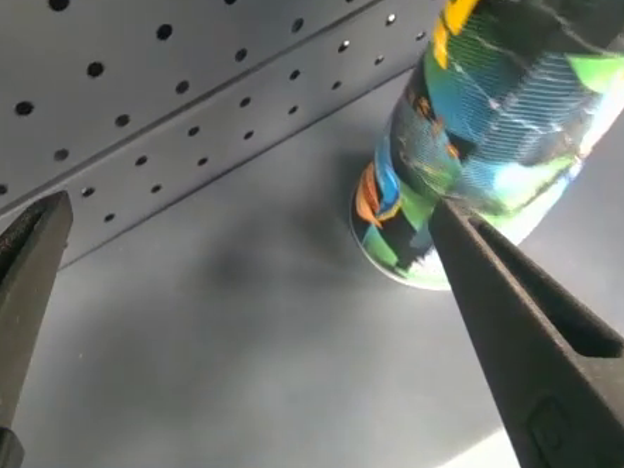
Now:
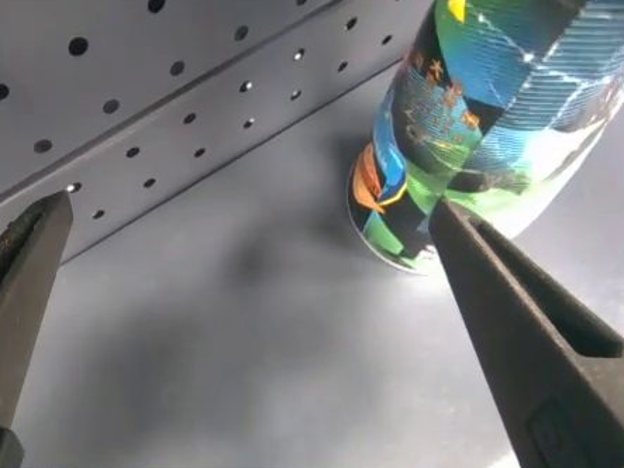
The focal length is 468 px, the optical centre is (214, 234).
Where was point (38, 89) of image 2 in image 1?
[59, 105]
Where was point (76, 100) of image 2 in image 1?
[92, 115]
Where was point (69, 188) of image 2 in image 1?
[82, 192]
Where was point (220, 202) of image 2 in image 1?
[220, 207]
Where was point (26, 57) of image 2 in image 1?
[50, 78]
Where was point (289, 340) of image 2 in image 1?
[280, 335]
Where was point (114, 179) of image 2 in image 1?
[124, 185]
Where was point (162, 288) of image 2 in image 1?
[165, 285]
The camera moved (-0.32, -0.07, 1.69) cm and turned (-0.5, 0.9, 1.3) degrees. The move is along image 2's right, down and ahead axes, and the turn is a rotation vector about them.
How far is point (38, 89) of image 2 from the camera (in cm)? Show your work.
Same point in image 1: (59, 105)
Lens distortion: small
Corrected for the turn = (59, 105) rotated by (0.5, -0.9, -1.3) degrees = (47, 104)
Parallax in y = 104 − 89 = 15 px
Pixels from centre = 104 − 234 = -130 px
Depth = (focal length × move down − pixels from centre × move ahead) / parallax = (468 × (-0.07) − (-130) × 1.69) / 15 = (-32.76 − (-219.7)) / 15 = 186.94 / 15 = 12.5 cm
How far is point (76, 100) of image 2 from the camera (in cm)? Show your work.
Same point in image 1: (92, 115)
Lens distortion: small
Corrected for the turn = (92, 115) rotated by (0.5, -0.9, -1.3) degrees = (81, 113)
Parallax in y = 113 − 100 = 13 px
Pixels from centre = 113 − 234 = -121 px
Depth = (focal length × move down − pixels from centre × move ahead) / parallax = (468 × (-0.07) − (-121) × 1.69) / 13 = (-32.76 − (-204.49)) / 13 = 171.73 / 13 = 13.2 cm
